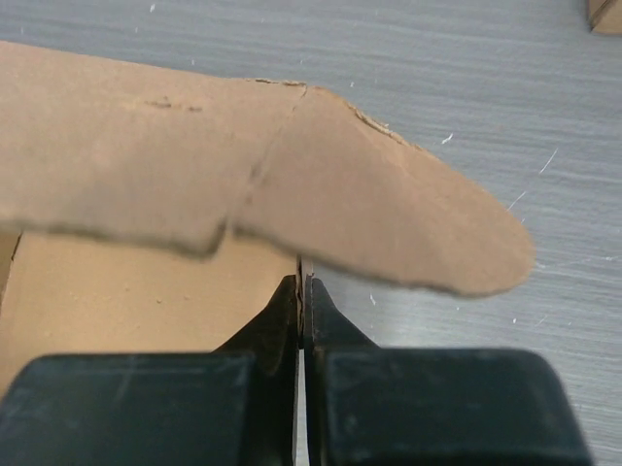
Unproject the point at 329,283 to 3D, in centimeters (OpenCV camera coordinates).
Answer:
(2.1, 4.0, 32.6)

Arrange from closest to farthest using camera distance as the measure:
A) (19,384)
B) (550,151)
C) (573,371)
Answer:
(19,384), (573,371), (550,151)

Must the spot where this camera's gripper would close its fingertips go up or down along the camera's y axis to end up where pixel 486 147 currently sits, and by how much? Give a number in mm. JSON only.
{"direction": "up", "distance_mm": 100}

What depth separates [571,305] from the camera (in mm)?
319

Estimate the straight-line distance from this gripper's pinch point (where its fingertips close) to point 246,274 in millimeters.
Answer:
179

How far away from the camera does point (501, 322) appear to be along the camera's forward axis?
0.317 metres

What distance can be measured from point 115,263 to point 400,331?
24.9 centimetres

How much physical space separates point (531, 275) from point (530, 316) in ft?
0.116

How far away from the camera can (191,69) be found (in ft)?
1.199

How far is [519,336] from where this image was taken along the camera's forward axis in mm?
315

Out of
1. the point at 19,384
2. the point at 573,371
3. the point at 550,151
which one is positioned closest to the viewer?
the point at 19,384

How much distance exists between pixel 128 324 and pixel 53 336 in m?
0.062

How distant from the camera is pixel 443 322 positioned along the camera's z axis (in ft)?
1.044

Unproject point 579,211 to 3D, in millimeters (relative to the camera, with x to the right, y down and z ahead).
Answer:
(241, -23, 333)

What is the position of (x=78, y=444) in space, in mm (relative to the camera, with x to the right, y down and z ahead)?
(-18, 16, 30)

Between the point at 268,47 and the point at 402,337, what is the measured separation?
11.68 inches

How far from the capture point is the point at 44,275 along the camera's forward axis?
320mm

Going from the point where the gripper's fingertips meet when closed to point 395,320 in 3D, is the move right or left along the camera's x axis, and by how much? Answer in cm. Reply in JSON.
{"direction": "right", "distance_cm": 7.7}

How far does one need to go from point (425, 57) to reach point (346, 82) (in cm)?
8.0

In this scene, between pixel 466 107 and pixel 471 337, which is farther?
pixel 466 107

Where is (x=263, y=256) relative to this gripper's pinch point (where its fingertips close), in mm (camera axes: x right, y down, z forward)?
(-33, -1, 174)

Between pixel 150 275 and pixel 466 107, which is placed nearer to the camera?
pixel 150 275

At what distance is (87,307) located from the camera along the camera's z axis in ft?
1.035

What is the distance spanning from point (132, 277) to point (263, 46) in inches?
9.77

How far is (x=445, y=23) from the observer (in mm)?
368

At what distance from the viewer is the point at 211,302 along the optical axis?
31.7 centimetres
